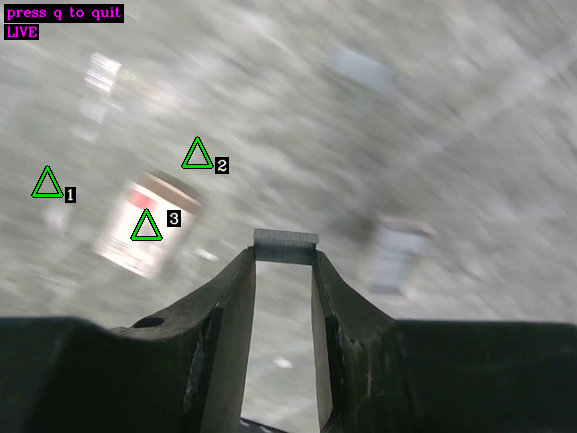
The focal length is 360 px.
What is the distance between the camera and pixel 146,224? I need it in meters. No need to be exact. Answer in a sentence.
It's 0.19 metres away.
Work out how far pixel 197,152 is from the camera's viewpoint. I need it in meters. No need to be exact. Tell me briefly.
Looks like 0.19 metres.
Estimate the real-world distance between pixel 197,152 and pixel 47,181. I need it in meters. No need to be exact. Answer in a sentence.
I'd say 0.09 metres.
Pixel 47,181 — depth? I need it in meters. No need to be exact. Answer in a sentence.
The depth is 0.19 metres.
